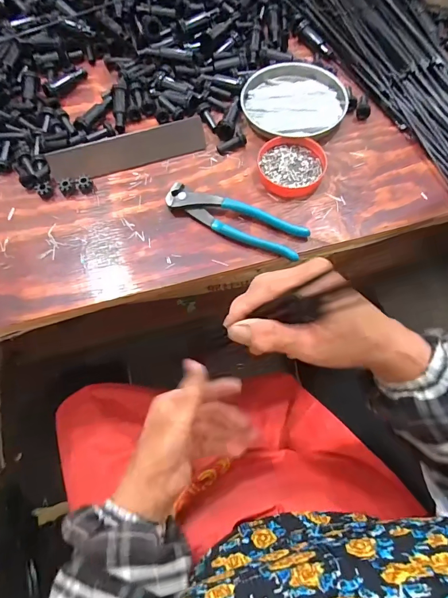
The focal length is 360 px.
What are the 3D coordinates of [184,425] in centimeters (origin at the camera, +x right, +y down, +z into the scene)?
(-3.6, 11.7, 33.4)

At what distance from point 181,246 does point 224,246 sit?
4.9cm

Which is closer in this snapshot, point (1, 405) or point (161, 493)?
point (161, 493)

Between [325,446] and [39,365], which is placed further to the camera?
[39,365]

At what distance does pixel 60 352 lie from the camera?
3.685 ft

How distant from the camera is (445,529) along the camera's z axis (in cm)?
23.5

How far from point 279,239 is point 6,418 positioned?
111.0 cm

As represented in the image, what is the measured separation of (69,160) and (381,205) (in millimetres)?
375

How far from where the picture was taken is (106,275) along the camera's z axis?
1.291 ft

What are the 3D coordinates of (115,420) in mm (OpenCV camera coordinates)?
(-164, 182, 541)

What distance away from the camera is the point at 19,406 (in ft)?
3.66

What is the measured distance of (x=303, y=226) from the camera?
39.8cm

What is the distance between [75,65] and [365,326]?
1.819ft

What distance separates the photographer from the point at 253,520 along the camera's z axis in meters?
0.33

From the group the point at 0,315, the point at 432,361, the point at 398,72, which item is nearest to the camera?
the point at 432,361

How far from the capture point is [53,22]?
20.82 inches

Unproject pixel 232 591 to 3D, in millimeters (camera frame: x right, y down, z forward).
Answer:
(5, 180, 222)

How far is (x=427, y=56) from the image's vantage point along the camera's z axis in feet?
1.55

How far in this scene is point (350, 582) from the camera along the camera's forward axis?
208mm

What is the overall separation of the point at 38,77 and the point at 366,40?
1.528 feet

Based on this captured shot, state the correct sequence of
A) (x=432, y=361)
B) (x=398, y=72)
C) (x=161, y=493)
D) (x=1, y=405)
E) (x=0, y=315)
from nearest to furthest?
1. (x=432, y=361)
2. (x=161, y=493)
3. (x=0, y=315)
4. (x=398, y=72)
5. (x=1, y=405)

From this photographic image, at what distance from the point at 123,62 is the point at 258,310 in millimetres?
460

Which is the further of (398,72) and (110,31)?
(110,31)
